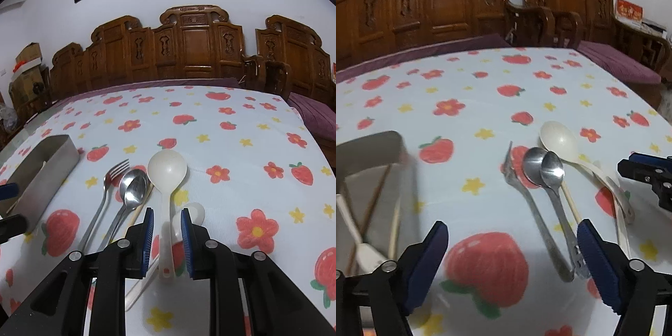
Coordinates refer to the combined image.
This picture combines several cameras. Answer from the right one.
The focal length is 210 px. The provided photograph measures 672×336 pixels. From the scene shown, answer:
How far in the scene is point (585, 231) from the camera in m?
0.11

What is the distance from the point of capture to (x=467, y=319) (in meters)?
0.15

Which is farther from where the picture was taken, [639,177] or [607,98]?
[607,98]

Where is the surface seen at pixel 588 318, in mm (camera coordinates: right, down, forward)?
(76, 138, 146)

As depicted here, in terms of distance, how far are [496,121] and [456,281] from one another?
0.24 m

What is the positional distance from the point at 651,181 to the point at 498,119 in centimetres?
24.3

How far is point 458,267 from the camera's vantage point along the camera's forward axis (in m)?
0.18

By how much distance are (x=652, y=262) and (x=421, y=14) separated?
136.1 cm

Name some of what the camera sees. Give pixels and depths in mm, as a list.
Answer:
- metal tray [359, 154]: 228 mm

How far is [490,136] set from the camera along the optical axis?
0.30m

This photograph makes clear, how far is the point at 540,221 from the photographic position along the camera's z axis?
0.710 ft

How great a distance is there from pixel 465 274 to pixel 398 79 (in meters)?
0.47

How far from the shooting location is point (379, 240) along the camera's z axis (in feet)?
0.62

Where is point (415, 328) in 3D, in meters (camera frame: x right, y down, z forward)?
(-0.081, 0.142, 0.136)

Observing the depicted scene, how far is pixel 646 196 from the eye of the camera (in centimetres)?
23.8

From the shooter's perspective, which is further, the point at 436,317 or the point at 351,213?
the point at 351,213

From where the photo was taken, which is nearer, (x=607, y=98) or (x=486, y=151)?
(x=486, y=151)

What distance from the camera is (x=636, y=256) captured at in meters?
0.18
